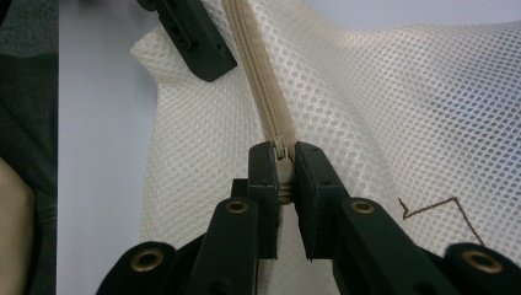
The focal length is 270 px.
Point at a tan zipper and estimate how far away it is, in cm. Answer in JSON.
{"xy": [258, 79], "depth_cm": 11.2}
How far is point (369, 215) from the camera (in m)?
0.064
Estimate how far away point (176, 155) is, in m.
0.134
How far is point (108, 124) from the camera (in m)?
0.165
